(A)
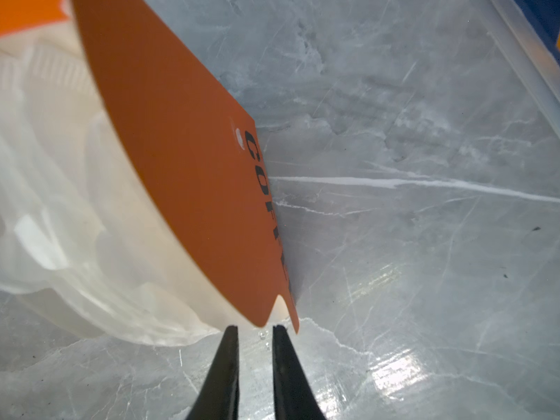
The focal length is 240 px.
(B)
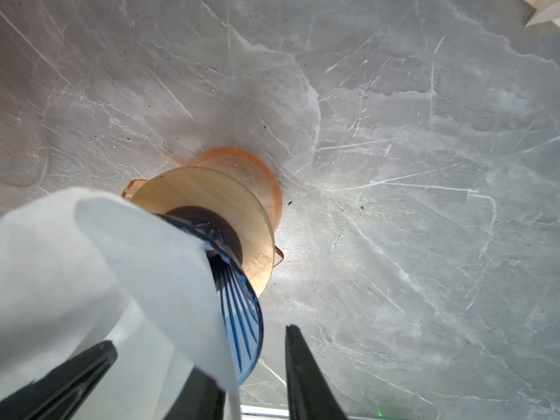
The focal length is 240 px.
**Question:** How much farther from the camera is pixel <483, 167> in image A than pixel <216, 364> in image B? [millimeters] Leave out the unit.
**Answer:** 85

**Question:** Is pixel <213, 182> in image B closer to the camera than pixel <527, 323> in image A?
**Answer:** yep

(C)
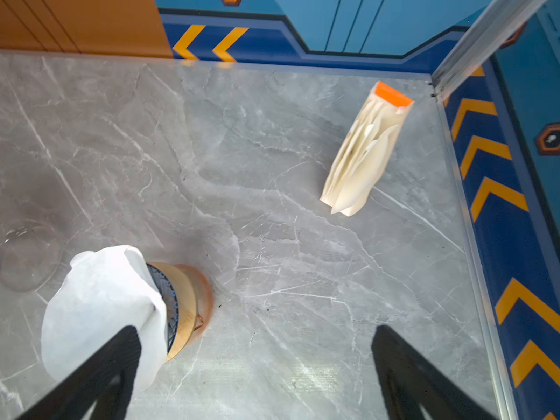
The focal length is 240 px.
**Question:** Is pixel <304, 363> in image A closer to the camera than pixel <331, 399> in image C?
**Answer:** yep

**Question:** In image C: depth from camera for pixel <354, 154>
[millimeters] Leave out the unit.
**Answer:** 324

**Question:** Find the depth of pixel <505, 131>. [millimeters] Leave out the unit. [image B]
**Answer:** 223

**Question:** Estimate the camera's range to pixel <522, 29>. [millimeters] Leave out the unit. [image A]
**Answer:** 153

